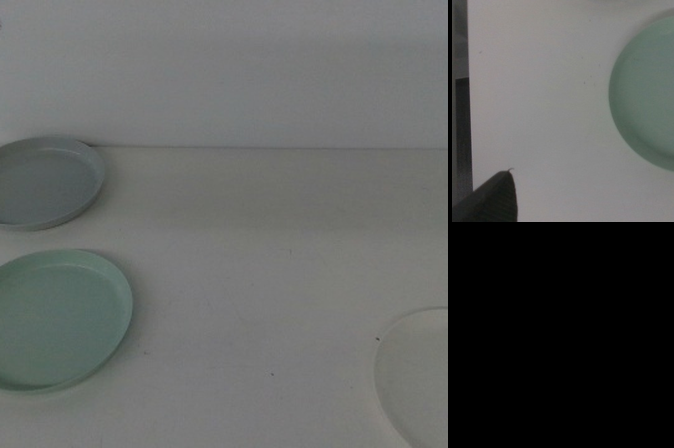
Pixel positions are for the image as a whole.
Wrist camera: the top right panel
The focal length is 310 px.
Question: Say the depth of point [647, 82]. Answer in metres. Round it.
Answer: 0.37 m

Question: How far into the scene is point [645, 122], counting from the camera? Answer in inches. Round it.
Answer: 14 in

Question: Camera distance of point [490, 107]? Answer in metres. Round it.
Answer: 0.42 m

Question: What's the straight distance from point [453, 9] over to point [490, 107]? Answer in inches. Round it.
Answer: 7 in

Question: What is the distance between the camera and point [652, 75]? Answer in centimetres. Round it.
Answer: 37 cm

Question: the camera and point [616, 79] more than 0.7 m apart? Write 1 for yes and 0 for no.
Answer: 0

